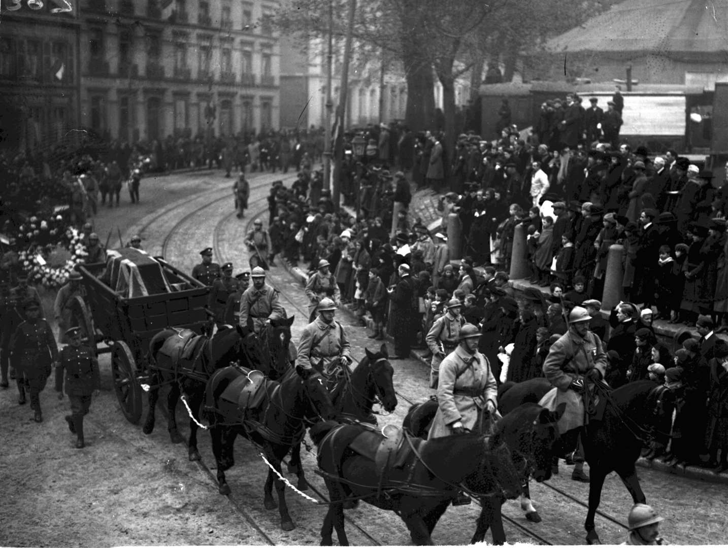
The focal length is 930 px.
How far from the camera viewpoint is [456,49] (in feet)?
96.4

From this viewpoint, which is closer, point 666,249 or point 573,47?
point 666,249

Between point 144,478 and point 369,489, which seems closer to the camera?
point 369,489

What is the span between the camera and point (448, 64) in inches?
1199

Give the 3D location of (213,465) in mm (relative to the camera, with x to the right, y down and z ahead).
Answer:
(-1949, 2481, 12008)

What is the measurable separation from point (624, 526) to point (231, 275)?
29.5 ft

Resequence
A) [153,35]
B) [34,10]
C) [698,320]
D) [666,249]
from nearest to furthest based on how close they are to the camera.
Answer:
[698,320], [666,249], [34,10], [153,35]

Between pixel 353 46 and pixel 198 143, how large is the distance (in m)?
10.1

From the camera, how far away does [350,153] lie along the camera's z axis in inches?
1246

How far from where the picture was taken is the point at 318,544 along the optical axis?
31.6 feet

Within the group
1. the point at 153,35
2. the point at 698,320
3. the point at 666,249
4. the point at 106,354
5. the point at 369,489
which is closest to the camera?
the point at 369,489

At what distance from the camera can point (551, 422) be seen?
27.0 feet

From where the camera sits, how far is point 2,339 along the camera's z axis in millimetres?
15312

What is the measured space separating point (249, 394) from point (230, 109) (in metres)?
35.3

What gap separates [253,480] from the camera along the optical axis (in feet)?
37.6

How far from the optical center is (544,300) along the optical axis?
42.4 ft

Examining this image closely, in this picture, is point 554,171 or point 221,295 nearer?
point 221,295

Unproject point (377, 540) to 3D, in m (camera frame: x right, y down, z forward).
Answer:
(0.14, 2.76, 9.60)

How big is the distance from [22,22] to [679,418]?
20099 mm

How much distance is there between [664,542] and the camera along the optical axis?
30.8 feet

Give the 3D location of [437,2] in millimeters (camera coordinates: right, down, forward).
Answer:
(2299, -8504, 29062)

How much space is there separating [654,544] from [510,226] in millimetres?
12108

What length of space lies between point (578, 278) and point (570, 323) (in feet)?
13.1
